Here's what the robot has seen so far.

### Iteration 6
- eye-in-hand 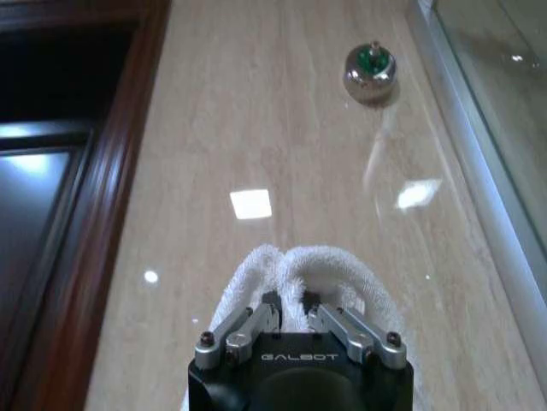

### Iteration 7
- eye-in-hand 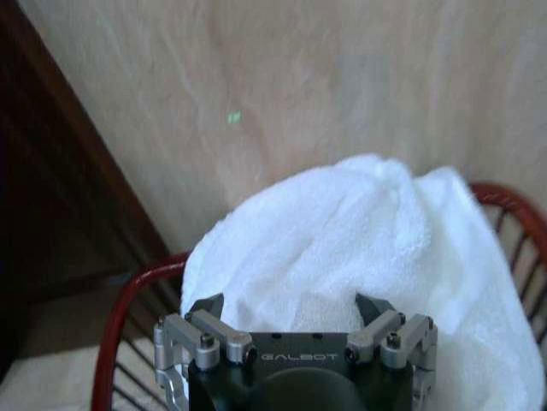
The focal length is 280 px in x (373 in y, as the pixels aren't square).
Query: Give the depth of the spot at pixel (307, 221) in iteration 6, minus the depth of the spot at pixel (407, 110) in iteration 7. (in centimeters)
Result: 11.3 cm.
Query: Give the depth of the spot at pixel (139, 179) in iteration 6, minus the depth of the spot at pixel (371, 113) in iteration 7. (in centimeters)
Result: 14.2 cm.
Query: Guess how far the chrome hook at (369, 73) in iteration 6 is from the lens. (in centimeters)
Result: ~40.9 cm.
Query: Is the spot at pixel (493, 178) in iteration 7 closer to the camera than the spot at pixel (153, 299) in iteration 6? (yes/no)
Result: Yes.
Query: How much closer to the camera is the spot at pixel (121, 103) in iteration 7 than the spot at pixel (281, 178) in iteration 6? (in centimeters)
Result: 13.2 cm.
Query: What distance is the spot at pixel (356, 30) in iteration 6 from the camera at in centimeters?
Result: ~48.6 cm.
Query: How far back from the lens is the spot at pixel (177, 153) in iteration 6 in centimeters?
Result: ~40.5 cm.
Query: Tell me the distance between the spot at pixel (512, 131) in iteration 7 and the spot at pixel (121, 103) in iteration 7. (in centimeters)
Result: ~35.2 cm.
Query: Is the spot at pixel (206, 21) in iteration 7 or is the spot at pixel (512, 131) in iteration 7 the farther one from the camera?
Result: The spot at pixel (512, 131) in iteration 7.
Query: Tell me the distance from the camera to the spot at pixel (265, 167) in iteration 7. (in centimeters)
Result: ~27.8 cm.
